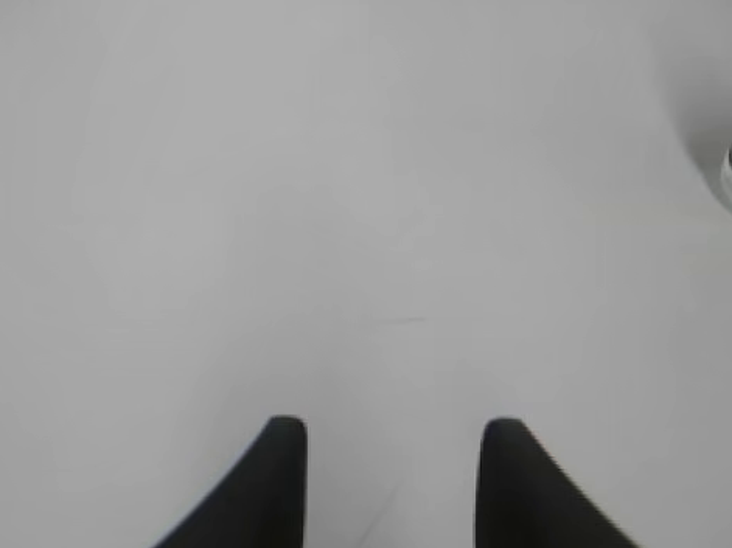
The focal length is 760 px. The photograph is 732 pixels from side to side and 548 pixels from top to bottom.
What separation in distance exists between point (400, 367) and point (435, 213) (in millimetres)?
111

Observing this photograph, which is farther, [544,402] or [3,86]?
[3,86]

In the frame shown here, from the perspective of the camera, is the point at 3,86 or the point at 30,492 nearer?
the point at 30,492

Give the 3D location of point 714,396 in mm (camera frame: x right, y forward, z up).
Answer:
(172, 375, -60)

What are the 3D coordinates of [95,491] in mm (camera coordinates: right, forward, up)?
(-130, 376, -104)

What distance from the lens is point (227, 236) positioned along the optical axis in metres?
0.471

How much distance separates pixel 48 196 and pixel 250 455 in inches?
17.86

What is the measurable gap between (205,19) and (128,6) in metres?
0.074

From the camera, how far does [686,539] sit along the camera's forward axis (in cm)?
33.4

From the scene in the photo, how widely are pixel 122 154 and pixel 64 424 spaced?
8.00 inches

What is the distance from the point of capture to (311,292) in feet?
1.440

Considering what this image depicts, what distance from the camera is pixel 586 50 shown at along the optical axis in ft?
1.803

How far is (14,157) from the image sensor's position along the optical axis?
0.535 metres

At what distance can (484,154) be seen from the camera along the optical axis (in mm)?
495

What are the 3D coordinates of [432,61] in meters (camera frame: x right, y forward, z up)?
(0.049, 0.559, 0.157)

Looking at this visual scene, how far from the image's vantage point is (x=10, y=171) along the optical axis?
20.72 inches

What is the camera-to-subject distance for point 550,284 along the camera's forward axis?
42.7cm

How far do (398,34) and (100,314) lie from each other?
306 mm

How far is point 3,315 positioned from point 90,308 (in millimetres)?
50

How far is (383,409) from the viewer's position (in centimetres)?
38.8
